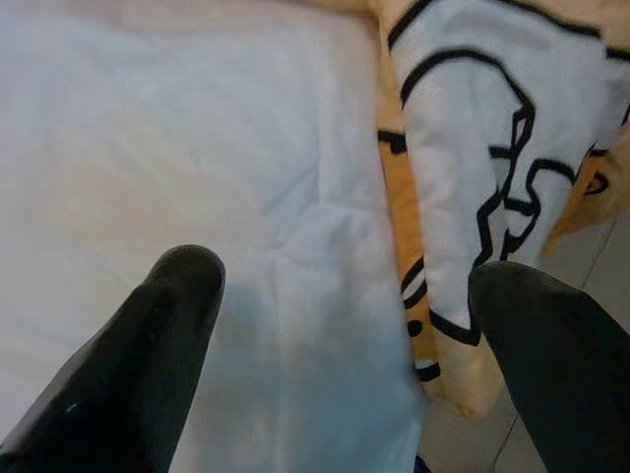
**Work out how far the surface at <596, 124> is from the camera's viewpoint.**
9.5 inches.

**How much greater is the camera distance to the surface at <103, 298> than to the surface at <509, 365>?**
2.0 inches.

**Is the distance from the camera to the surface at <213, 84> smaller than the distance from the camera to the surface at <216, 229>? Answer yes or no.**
No.

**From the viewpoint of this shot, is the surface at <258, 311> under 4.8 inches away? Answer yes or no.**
No.

